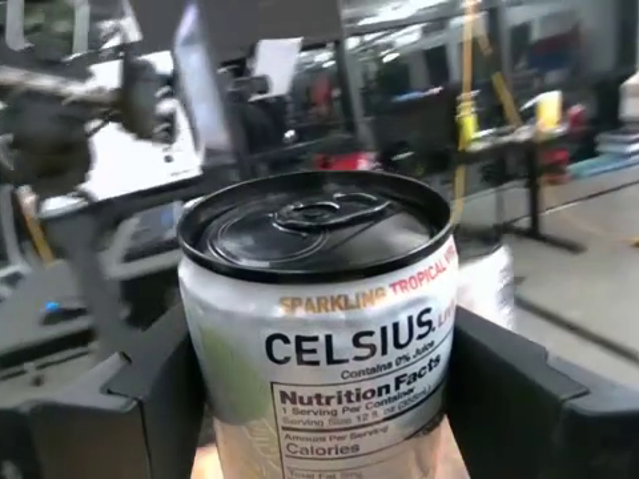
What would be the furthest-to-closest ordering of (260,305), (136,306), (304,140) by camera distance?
(304,140), (136,306), (260,305)

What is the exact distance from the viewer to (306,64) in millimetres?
3382

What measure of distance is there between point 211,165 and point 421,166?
59.48 inches

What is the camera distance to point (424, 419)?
8.4 cm

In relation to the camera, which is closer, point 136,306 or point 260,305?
point 260,305

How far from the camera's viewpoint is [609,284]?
243.2 cm

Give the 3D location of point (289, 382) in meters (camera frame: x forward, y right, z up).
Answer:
(0.074, -0.005, -0.025)

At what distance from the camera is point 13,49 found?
0.268 m

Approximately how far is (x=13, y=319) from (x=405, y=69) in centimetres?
330.0

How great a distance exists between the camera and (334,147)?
2656 millimetres

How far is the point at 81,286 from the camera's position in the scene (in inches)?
22.12

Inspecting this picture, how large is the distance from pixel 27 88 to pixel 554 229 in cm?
351.3

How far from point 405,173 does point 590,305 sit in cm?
115.4

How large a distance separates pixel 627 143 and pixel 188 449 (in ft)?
16.890

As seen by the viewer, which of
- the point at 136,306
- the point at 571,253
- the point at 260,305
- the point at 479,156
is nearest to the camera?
the point at 260,305

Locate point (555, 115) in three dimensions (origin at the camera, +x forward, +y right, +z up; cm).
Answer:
(277.0, 145.9, 77.3)

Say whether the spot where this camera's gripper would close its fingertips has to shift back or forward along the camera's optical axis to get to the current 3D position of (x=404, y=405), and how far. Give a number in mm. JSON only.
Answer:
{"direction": "back", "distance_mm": 30}

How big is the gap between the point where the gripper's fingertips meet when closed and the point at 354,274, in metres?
0.040

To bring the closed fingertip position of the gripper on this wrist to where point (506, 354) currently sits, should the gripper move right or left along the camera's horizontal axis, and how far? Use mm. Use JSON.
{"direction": "right", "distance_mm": 29}

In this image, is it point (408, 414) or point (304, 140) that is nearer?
point (408, 414)

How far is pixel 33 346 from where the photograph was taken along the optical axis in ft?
2.847

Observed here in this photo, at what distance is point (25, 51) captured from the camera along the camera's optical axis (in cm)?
27.3

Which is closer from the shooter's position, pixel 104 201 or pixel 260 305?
pixel 260 305

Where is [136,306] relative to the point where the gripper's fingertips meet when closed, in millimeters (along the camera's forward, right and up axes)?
(822, -411, -131)

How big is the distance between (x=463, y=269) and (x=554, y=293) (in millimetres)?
2555

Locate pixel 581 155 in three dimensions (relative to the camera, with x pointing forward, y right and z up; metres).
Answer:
(4.225, 2.454, 0.798)

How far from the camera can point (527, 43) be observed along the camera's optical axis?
363.5 centimetres
